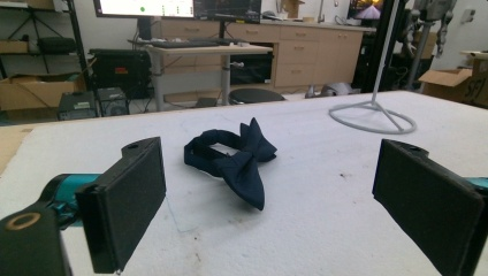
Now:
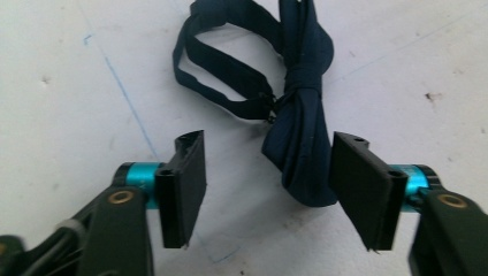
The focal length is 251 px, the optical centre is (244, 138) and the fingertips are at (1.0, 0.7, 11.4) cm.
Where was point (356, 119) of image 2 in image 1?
[288, 182]
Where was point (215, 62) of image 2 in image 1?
[205, 152]
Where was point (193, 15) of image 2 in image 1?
[199, 136]
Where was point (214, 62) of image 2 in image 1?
[205, 152]
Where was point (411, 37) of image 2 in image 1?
[333, 152]
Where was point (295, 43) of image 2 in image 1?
[246, 140]
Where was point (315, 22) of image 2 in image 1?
[258, 131]
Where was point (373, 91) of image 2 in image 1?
[303, 171]
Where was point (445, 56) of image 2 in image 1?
[357, 160]
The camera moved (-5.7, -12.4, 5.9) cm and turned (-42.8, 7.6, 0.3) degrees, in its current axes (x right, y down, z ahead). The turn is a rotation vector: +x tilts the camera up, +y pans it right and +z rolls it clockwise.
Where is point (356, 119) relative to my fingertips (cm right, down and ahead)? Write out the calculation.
In image 1: (288, 182)
Lens distortion: small
Without the rotation = (288, 182) rotated by (42.8, -7.6, -0.3) degrees = (257, -24)
Parallax in y = -24 − 119 = -143 px
Pixels from centre = -24 − 138 = -162 px
Depth = (focal length × move down − pixels from centre × move ahead) / parallax = (251 × (-12.4) − (-162) × 5.9) / (-143) = (-3112.4 − (-955.8)) / (-143) = -2156.6 / (-143) = 15.1 cm
Right of the camera = (x − centre x) × depth / focal length = (356 − 244) × 15.1 / 251 = 6.7 cm
Down from the camera = (y − centre y) × depth / focal length = (119 − 138) × 15.1 / 251 = -1.1 cm
From the fingertips = (right, down, depth) − fingertips = (6.7, -1.1, 15.1) − (1.0, 0.7, 11.4) = (5.7, -1.8, 3.7) cm
Between the fingers? no
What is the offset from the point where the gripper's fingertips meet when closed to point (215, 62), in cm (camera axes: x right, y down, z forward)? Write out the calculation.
In image 1: (205, 152)
Lens distortion: small
Without the rotation = (205, 152) rotated by (42.8, -7.6, -0.3) degrees = (150, -74)
Parallax in y = -74 − 62 = -136 px
Pixels from centre = -74 − 138 = -212 px
Depth = (focal length × move down − pixels from centre × move ahead) / parallax = (251 × (-12.4) − (-212) × 5.9) / (-136) = (-3112.4 − (-1250.8)) / (-136) = -1861.6 / (-136) = 13.7 cm
Right of the camera = (x − centre x) × depth / focal length = (215 − 244) × 13.7 / 251 = -1.6 cm
Down from the camera = (y − centre y) × depth / focal length = (62 − 138) × 13.7 / 251 = -4.1 cm
From the fingertips = (right, down, depth) − fingertips = (-1.6, -4.1, 13.7) − (1.0, 0.7, 11.4) = (-2.6, -4.8, 2.3) cm
Between the fingers? no
